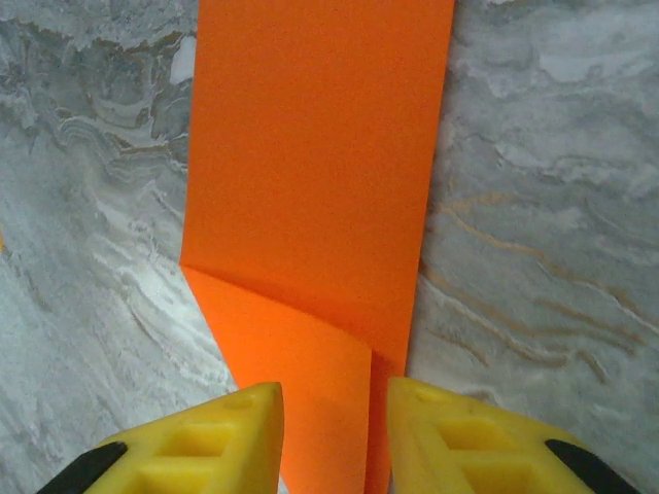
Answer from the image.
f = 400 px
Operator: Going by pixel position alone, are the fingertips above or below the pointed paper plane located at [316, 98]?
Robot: Below.
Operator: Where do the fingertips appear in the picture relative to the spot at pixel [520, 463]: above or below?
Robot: Above.
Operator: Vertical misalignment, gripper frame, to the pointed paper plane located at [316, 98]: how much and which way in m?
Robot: Up by 0.061 m.
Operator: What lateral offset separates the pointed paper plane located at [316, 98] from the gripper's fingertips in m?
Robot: Left by 0.005 m.
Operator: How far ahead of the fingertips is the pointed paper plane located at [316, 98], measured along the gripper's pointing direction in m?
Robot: Roughly 0.062 m.
